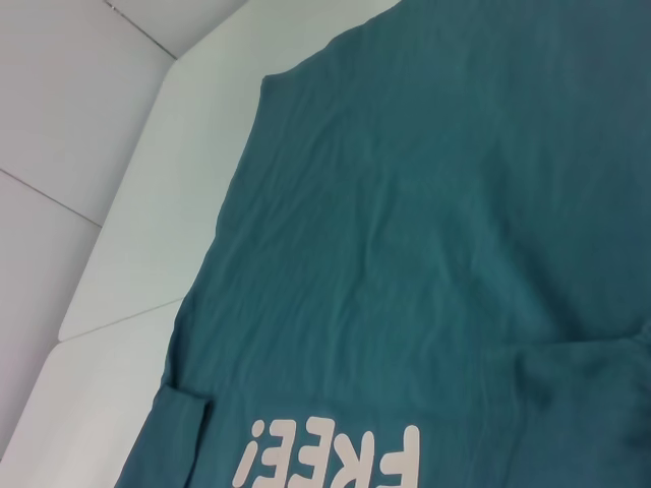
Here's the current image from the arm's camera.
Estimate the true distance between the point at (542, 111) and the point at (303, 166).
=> ~10.7 inches
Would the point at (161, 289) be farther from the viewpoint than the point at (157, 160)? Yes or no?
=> No
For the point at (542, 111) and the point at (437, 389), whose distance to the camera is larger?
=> The point at (542, 111)
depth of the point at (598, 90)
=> ~15.9 inches
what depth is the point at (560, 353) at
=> ~12.9 inches
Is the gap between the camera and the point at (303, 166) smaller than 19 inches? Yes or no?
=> No
